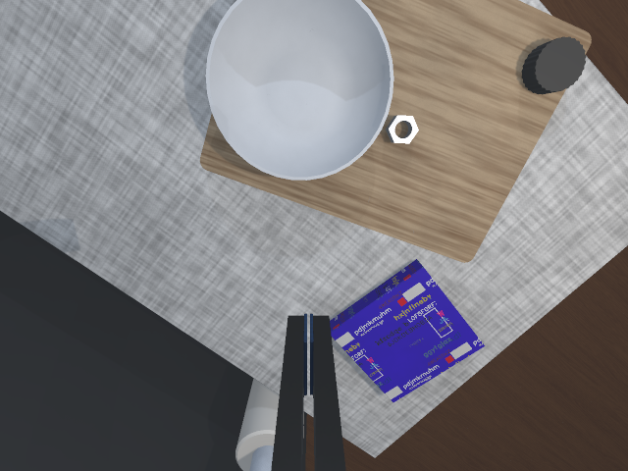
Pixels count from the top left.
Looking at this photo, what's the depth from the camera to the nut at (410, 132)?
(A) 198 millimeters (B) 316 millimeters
B
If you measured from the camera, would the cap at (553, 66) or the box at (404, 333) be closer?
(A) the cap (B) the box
A
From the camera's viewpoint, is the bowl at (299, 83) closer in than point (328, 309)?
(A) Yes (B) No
A
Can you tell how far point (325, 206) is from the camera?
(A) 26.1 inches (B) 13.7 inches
B
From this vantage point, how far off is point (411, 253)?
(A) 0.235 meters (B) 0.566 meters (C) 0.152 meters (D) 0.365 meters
D
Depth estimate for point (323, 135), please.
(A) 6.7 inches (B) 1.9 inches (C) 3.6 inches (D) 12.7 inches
D
